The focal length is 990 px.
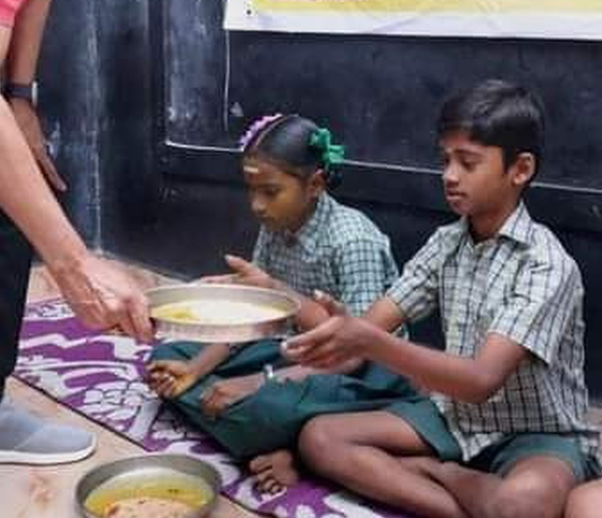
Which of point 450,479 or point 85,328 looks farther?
point 85,328

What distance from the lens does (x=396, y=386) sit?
206cm

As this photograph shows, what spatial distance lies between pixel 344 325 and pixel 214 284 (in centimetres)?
43

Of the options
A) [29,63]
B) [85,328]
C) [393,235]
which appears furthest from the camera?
[85,328]

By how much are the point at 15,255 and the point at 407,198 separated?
88cm

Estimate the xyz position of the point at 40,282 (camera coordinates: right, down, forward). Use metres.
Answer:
(-0.87, 0.07, 3.50)

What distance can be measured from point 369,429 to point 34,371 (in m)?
1.09

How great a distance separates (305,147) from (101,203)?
1.64 metres

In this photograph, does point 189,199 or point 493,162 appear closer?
point 493,162

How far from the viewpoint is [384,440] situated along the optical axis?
1.84m

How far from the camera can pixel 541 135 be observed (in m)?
1.98

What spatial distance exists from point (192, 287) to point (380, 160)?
31.1 inches

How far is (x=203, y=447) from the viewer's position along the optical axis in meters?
2.15

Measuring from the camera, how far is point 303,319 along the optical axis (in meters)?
1.78

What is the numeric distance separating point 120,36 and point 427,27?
147 cm

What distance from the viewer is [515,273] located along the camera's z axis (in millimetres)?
1689

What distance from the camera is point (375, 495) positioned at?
1805 millimetres

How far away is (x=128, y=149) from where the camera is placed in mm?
3405

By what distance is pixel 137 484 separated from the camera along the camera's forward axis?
1.94 m

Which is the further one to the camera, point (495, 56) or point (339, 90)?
point (339, 90)

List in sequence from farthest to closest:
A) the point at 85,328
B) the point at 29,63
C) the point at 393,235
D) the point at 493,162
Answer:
the point at 85,328
the point at 393,235
the point at 29,63
the point at 493,162

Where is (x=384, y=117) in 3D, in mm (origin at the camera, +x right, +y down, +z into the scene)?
(201, -343, 2384)

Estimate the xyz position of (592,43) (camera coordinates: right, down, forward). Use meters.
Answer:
(0.58, -0.43, 1.91)
